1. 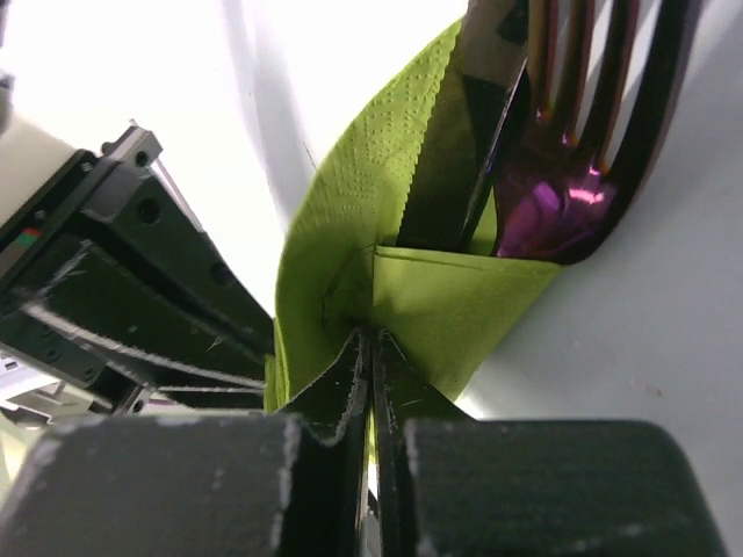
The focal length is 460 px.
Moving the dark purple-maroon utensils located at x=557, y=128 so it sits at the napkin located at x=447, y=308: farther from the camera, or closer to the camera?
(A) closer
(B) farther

B

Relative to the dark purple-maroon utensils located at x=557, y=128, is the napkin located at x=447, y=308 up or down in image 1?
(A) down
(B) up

A

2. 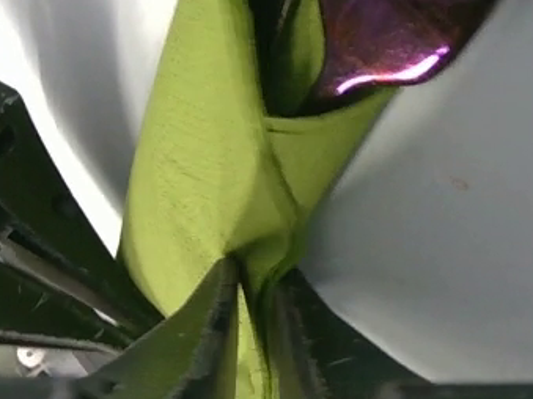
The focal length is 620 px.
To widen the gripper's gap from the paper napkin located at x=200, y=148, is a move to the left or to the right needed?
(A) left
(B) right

B

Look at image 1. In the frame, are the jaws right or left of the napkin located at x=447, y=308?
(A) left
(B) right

A

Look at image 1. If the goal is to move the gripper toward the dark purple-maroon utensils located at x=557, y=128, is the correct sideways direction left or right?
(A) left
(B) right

B

